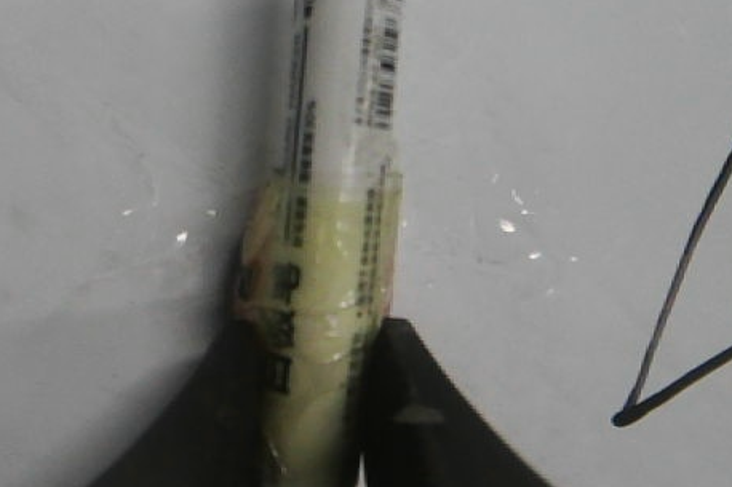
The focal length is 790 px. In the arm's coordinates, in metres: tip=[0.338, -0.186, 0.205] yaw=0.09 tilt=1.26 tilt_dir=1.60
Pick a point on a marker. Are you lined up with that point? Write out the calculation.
Marker: at (349, 43)
Spot straight below the gripper: (314, 378)
Gap right in the image ≈ -0.006 m, ignoring height (the point only appears right of the landing spot because of the viewpoint)
Gap up in the image ≈ 0.017 m
Image right, in the arm's axes = (cos(yaw), sin(yaw)) = (cos(0.09), sin(0.09)) = (0.996, 0.090)
Image up, in the arm's axes = (-sin(yaw), cos(yaw)) = (-0.090, 0.996)
Move = gap right × image right + gap up × image up = -0.006 × (0.996, 0.090) + 0.017 × (-0.090, 0.996) = (-0.008, 0.016) m
Goal = tip + move = (0.338, -0.186) + (-0.008, 0.016) = (0.330, -0.170) m
Length of the move = √((-0.008)² + 0.016²) = 0.018 m
Lined up (within 0.02 m)? 0.018 < 0.02, so yes
